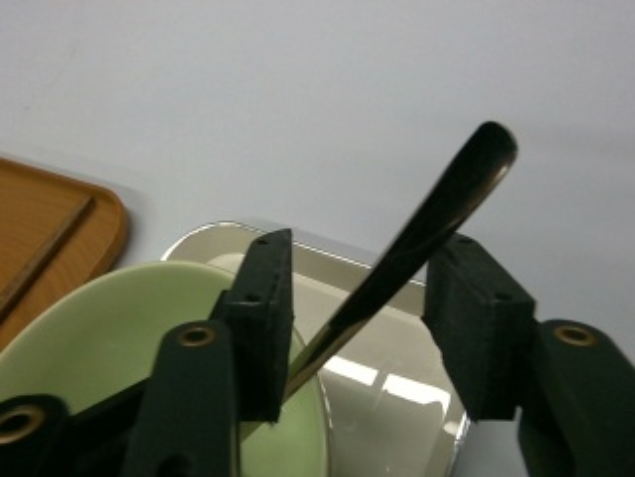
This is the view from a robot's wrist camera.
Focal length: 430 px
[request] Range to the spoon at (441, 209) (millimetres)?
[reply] approximately 64 mm
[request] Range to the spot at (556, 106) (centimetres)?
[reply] approximately 21 cm
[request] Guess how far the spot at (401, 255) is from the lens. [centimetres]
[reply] approximately 7 cm
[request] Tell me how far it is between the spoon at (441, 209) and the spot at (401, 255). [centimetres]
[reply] approximately 1 cm
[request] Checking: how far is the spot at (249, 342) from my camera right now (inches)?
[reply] approximately 3 in
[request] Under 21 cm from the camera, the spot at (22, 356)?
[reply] yes
